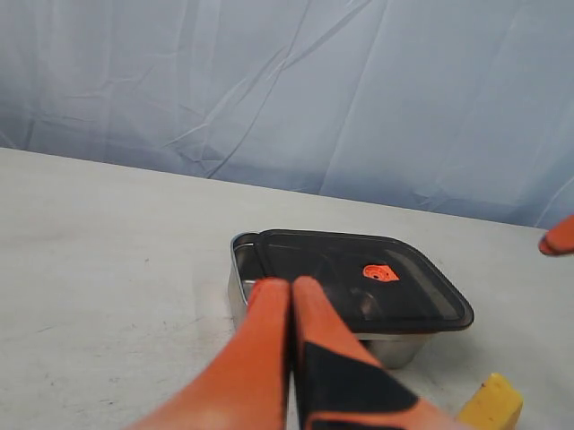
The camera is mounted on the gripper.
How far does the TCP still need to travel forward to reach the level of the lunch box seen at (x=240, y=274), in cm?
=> Close to 27.8cm.
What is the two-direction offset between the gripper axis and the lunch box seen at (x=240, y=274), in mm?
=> Go 46mm left and 154mm down.
